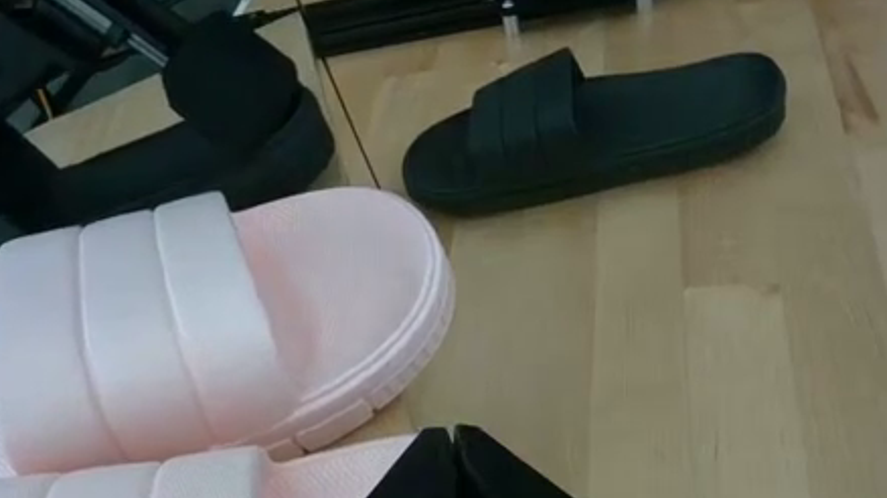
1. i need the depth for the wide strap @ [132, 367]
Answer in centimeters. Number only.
16.8
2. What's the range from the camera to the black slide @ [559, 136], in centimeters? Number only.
38.7
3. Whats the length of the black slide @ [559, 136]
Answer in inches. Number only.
9.3
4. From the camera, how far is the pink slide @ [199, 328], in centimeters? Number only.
17.0
